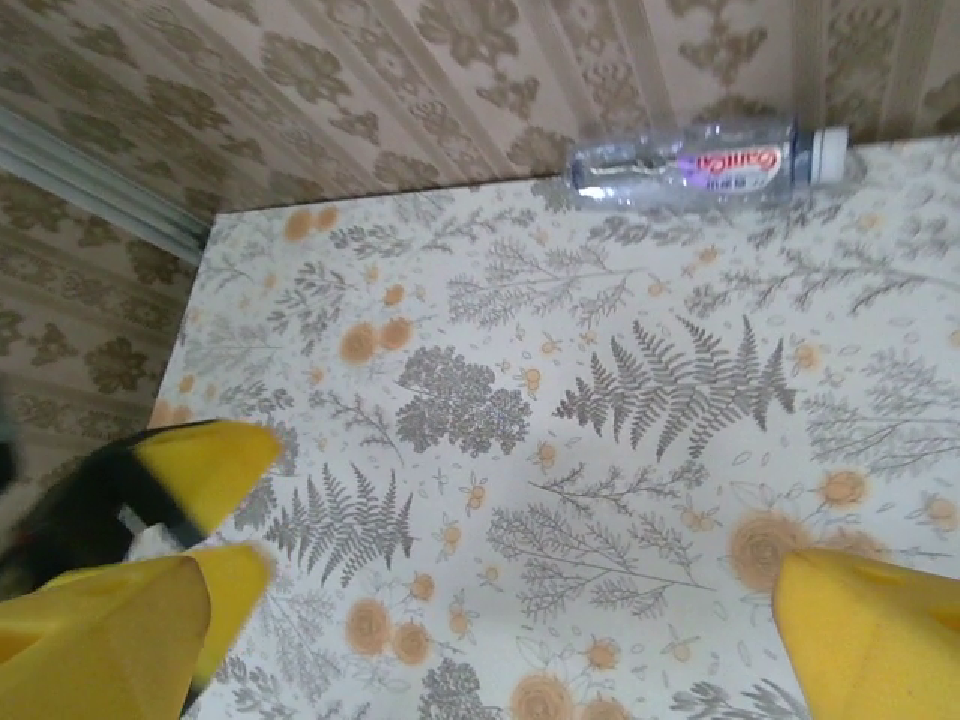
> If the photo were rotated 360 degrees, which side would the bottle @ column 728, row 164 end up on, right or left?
Right.
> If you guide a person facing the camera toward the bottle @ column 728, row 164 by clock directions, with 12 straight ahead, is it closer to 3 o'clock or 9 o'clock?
9 o'clock.
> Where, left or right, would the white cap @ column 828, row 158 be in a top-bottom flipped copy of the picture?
Right.
